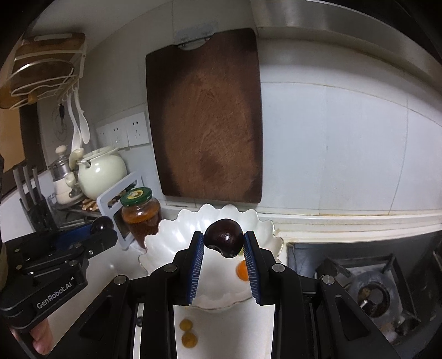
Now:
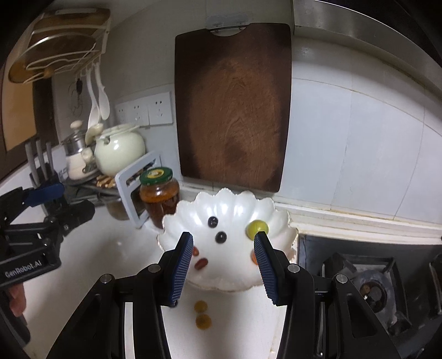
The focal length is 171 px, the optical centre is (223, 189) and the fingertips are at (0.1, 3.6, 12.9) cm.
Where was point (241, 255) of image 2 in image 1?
[226, 271]
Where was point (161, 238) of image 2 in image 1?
[143, 258]
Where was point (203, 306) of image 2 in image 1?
[188, 324]
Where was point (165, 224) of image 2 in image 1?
[148, 244]
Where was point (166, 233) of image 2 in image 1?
[149, 253]
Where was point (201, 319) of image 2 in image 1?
[186, 338]
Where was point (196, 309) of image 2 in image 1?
[182, 327]
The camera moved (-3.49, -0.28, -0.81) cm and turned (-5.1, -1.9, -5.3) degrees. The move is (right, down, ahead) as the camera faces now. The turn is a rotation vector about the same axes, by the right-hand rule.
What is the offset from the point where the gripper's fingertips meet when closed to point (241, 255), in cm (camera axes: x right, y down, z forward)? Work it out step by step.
Match in image 1: (226, 271)
Lens distortion: too large to triangulate
Estimated depth ≈ 34.3 cm
Right of the camera ≈ 3.8 cm
Down from the camera ≈ 14.0 cm
From the fingertips = (right, down, depth) − fingertips = (3.8, 14.0, 34.3) − (0.1, 3.6, 12.9) = (3.7, 10.4, 21.4) cm
Between the fingers? no
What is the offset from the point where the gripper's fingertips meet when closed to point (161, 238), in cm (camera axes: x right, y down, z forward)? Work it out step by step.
Match in image 1: (143, 258)
Lens distortion: too large to triangulate
Estimated depth ≈ 31.5 cm
Right of the camera ≈ -12.2 cm
Down from the camera ≈ 9.6 cm
From the fingertips = (right, down, depth) − fingertips = (-12.2, 9.6, 31.5) − (0.1, 3.6, 12.9) = (-12.3, 6.0, 18.6) cm
Between the fingers? no
